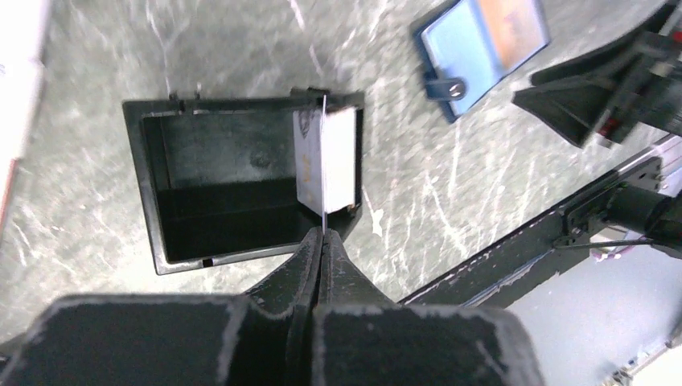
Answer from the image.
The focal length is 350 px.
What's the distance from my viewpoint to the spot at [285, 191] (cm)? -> 34.0
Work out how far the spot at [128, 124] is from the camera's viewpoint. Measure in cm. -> 20.9
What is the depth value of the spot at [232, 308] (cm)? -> 3.4
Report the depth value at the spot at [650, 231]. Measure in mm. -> 463
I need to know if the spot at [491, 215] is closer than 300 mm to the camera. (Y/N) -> N
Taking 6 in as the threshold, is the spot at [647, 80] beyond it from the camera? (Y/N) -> Y
